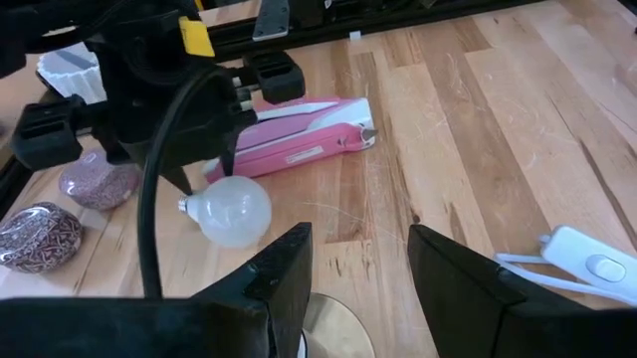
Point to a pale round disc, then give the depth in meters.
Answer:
(333, 333), 0.222 meters

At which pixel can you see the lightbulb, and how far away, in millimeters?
[231,208], 246 millimeters

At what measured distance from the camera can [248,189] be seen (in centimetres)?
25.5

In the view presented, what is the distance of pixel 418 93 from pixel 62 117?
12.22 inches

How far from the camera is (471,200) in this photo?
0.857ft

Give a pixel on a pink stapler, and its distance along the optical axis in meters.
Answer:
(298,144), 0.297 meters

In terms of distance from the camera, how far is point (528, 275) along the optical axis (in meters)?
0.216

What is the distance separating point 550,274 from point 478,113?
0.538ft

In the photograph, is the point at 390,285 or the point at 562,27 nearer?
the point at 390,285

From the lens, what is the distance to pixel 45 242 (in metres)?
0.277

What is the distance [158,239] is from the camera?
30.0cm

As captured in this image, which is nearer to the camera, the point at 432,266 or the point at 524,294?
the point at 524,294

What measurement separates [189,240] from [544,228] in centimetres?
29.1

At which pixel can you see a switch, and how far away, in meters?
(597, 268), 0.186 meters

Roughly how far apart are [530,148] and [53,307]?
32.7 cm

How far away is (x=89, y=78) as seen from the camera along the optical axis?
0.870ft

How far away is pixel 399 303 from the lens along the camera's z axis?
0.740 feet

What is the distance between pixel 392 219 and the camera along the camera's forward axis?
265 millimetres

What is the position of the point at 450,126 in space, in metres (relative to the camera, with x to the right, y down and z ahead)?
(0.125, -0.054, 0.312)

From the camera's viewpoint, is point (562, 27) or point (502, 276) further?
point (562, 27)

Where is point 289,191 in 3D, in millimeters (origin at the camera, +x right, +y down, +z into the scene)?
(-30, 9, 303)
